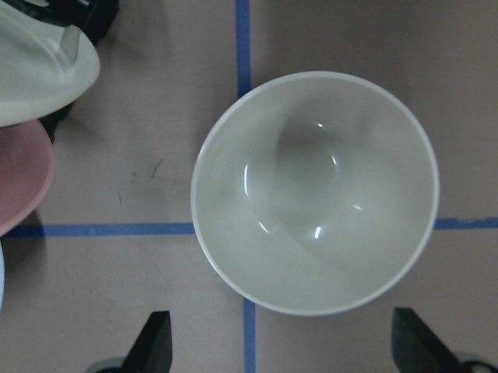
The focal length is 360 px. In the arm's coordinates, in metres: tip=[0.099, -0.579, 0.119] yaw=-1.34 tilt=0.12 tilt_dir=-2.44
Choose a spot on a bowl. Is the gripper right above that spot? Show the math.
Bowl: at (315, 189)
Spot straight below the gripper: (260, 230)
Error right in the image ≈ 0.045 m
Error up in the image ≈ 0.026 m
Image right, in the arm's axes = (cos(yaw), sin(yaw)) = (cos(-1.34), sin(-1.34)) = (0.229, -0.973)
Image up, in the arm's axes = (-sin(yaw), cos(yaw)) = (0.973, 0.229)
Move = error right × image right + error up × image up = 0.045 × (0.229, -0.973) + 0.026 × (0.973, 0.229) = (0.036, -0.038) m
Goal = tip + move = (0.099, -0.579) + (0.036, -0.038) = (0.135, -0.617) m
Distance to move = √(0.036² + (-0.038)²) = 0.052 m
Lined up (within 0.02 m)? 0.052 ≥ 0.02, so no
